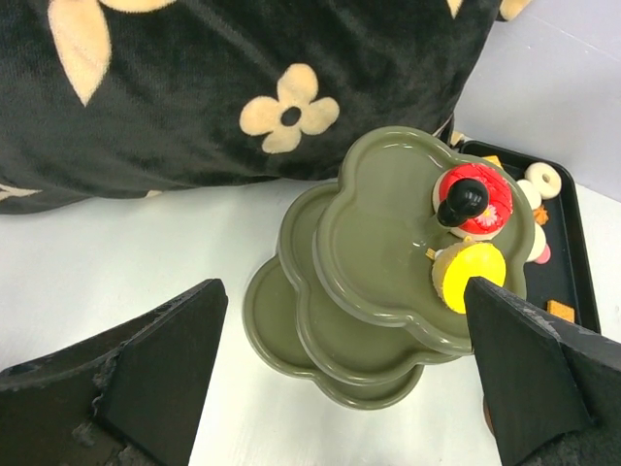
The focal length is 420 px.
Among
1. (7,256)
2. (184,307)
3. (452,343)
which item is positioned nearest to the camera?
(184,307)

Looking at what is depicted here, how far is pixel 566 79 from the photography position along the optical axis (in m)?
0.582

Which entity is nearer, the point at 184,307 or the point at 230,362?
the point at 184,307

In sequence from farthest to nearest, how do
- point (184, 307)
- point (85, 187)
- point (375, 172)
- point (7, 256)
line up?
point (7, 256) > point (85, 187) > point (375, 172) > point (184, 307)

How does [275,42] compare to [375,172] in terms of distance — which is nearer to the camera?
[375,172]

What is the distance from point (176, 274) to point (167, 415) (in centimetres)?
44.4

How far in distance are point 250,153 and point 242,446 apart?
32.4 cm

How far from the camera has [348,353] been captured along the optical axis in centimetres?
40.4

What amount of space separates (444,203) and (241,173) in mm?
276

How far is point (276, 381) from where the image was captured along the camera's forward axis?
0.508 meters

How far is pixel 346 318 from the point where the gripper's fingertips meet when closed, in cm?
27.6

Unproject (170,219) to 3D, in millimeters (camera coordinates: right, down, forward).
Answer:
(-177, -17, 555)

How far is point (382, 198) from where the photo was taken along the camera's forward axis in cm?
35.0

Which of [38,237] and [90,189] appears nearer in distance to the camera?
[90,189]

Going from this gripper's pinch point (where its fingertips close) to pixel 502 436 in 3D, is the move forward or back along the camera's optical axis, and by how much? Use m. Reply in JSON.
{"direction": "back", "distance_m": 0.039}

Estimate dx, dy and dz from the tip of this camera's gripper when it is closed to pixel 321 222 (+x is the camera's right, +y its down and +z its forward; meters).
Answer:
(-0.003, -0.027, 0.180)

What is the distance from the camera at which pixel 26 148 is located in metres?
0.392

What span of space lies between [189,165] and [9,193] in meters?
0.182

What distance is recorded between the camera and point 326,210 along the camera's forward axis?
33.4cm

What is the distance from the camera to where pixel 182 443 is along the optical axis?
11.4 cm

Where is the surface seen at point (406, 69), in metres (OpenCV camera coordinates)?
(0.103, -0.176, 0.442)

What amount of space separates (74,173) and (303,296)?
0.254 meters

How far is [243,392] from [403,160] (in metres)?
0.323

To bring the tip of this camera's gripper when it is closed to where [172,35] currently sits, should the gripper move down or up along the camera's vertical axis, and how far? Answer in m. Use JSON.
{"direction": "up", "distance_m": 0.183}

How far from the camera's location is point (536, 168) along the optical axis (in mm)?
706

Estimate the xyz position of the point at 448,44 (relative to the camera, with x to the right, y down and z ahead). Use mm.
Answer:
(149, -203, 437)

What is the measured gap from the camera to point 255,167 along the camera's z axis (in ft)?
1.617
